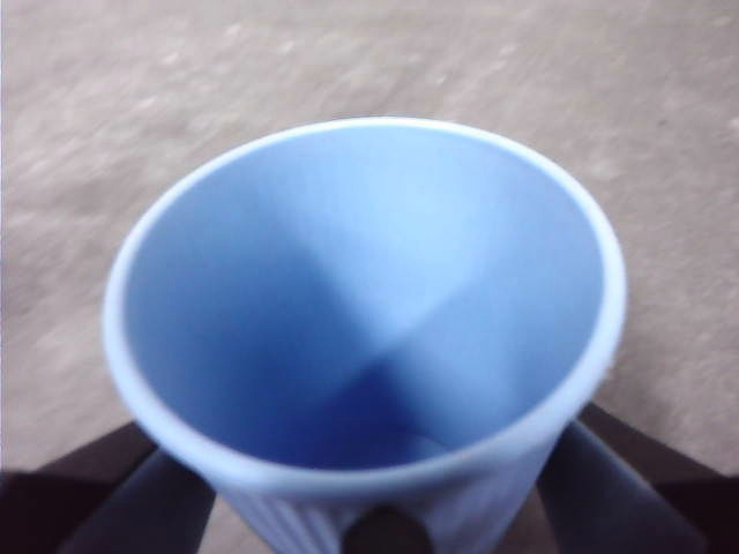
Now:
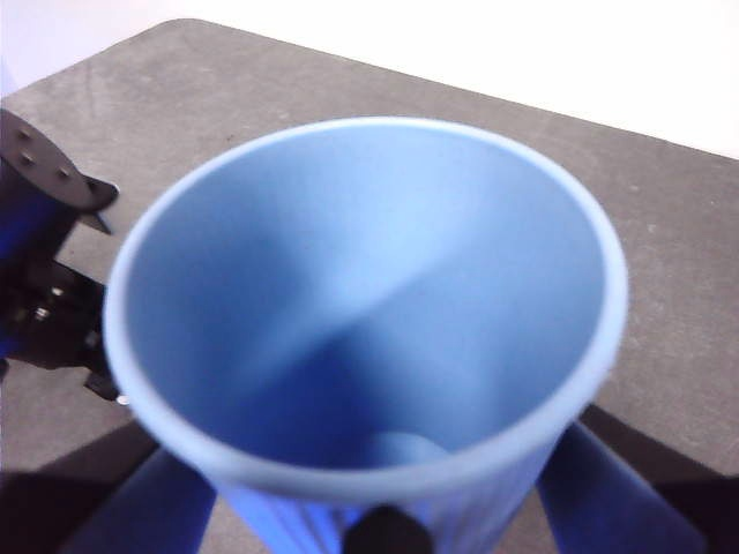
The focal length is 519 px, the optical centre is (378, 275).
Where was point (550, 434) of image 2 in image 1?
on the gripper
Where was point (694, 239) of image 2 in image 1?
out of view
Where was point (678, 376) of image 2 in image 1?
out of view
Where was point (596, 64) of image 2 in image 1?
out of view
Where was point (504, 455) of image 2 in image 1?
moved
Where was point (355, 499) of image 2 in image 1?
moved
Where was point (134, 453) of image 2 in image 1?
on the gripper
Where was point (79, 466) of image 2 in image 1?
on the gripper
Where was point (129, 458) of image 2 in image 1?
on the gripper
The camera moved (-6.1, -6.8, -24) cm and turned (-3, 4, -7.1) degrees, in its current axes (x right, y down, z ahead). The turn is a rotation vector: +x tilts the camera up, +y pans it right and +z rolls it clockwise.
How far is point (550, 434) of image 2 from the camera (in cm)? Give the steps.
Same point in image 1: it moves with the camera, so can't triangulate
Depth by eye: about 6.1 cm
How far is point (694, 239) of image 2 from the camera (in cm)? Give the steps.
Same point in image 1: out of view, so can't triangulate
Depth by eye: about 57.5 cm
